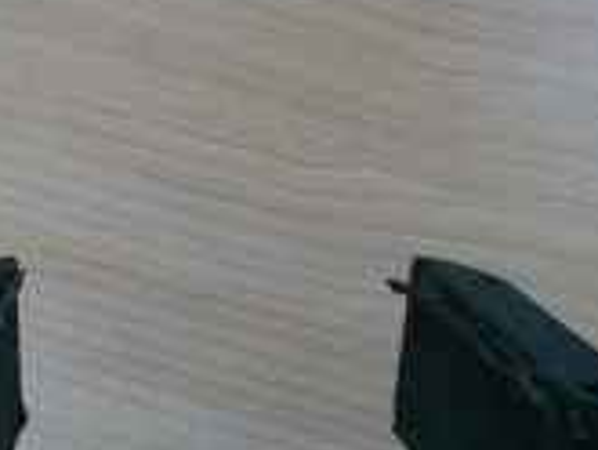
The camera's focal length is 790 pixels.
[request] How far away from the viewer does pixel [237, 92] sit? Answer in mm. Tell me briefly.
[reply] Depth: 220 mm.
[request] Tell me how far it is between pixel [237, 92] and pixel [375, 154]. Answer in mm. Tell me briefly.
[reply] Close to 41 mm.
[request] I want to know how far pixel [48, 52] is from the camera. Answer in mm. Tell me briefly.
[reply] 219 mm or so.
[request] Guess how far pixel [226, 38] is from the lens. Answer in mm. Tell me briefly.
[reply] Looks like 234 mm.
